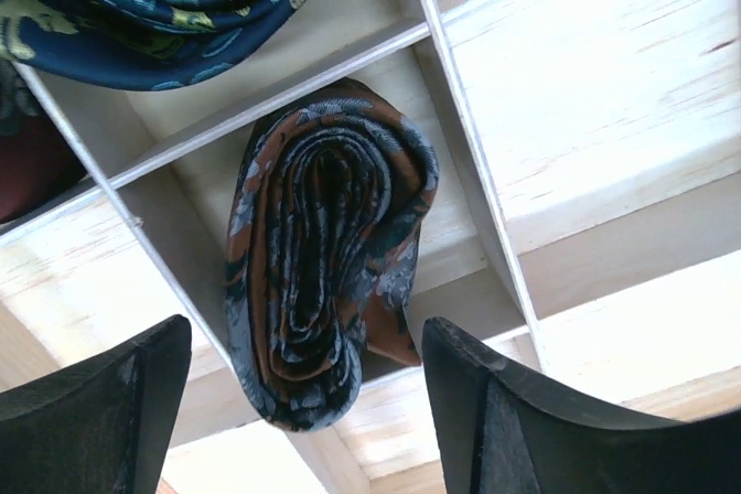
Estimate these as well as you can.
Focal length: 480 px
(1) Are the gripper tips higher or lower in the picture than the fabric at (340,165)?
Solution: lower
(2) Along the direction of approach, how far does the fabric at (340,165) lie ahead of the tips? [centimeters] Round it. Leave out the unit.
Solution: 4
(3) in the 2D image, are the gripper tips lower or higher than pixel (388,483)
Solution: higher
